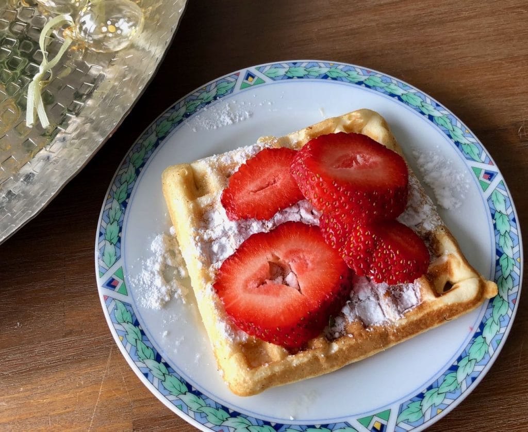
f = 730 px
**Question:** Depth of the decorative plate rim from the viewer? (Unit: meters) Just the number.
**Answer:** 0.308

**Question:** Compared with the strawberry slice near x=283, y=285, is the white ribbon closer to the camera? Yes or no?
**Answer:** no

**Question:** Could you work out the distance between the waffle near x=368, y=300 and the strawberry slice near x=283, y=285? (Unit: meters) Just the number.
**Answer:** 0.038

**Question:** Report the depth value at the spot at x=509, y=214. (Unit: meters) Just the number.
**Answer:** 0.341

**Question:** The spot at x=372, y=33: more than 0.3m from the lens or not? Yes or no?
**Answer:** yes

